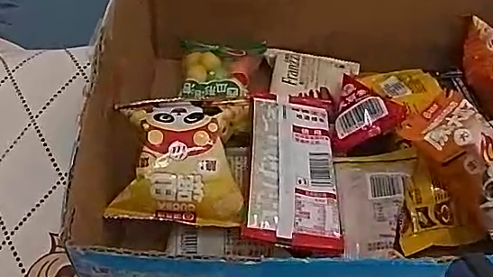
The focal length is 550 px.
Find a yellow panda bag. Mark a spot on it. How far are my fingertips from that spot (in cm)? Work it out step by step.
Where the fingertips would meet: at (211, 238), depth ≈ 13.1 cm
Yellow panda bag: at (182, 168), depth ≈ 31.4 cm
Forward = object depth − fingertip depth = 31.4 − 13.1 = 18.3 cm
Right of the fingertips ≈ -1.7 cm
Down from the fingertips ≈ 0.8 cm
Straight-line distance = √(forward² + right² + down²) = √(18.3² + (-1.7)² + 0.8²) = 18.4 cm
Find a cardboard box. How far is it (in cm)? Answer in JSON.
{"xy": [382, 17], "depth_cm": 42.9}
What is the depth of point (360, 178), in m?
0.34
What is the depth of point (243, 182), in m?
0.34
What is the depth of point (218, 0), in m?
0.43
